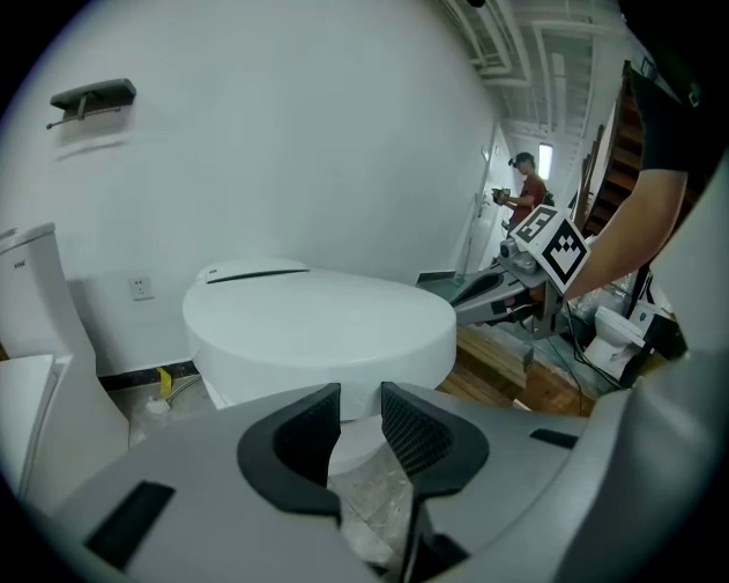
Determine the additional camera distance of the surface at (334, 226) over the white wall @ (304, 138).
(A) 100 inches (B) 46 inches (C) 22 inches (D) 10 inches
D
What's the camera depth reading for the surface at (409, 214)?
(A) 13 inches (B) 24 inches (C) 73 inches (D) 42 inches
D
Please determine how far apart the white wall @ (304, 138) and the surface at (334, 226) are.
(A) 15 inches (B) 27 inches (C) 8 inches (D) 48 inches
A
